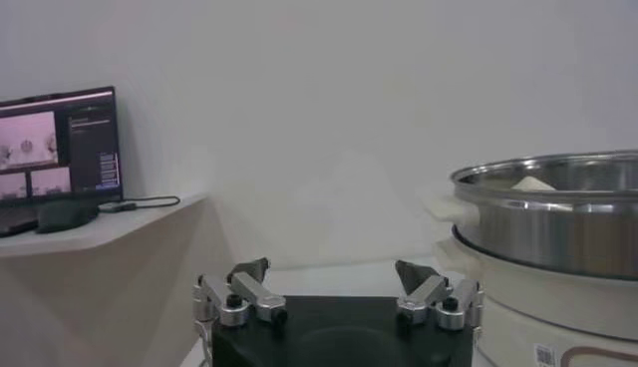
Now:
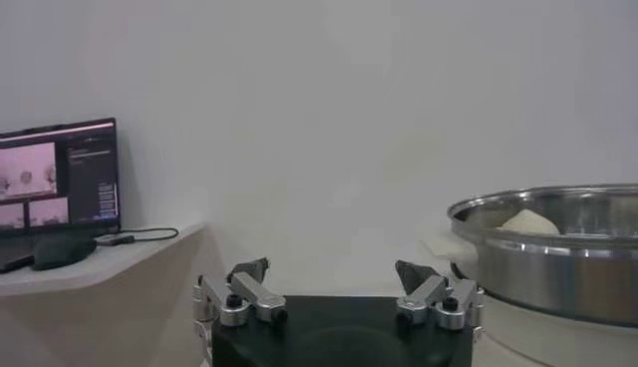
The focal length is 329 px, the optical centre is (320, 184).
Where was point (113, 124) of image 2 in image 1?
[112, 92]
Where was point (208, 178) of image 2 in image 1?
[209, 148]
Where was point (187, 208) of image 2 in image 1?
[189, 179]
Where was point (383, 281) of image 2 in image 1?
[384, 252]
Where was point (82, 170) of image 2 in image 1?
[82, 139]
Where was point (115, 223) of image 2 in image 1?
[117, 193]
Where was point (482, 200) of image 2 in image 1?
[486, 168]
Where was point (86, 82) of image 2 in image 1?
[83, 49]
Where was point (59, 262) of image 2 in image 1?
[62, 226]
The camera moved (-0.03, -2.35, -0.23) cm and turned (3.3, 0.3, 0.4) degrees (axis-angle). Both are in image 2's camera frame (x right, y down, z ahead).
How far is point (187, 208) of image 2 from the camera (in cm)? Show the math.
In image 1: (189, 179)
Lens distortion: small
Corrected for the turn = (189, 179) rotated by (-3.3, -0.3, -0.4) degrees = (187, 199)
Shift in y = 199 - 208 = -9 px, too small to triangulate
Depth by eye: about 77.1 cm
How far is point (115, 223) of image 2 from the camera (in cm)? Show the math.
In image 1: (117, 193)
Lens distortion: small
Corrected for the turn = (117, 193) rotated by (-3.3, -0.3, -0.4) degrees = (114, 214)
Shift in y = 214 - 223 = -9 px, too small to triangulate
Depth by eye: about 73.7 cm
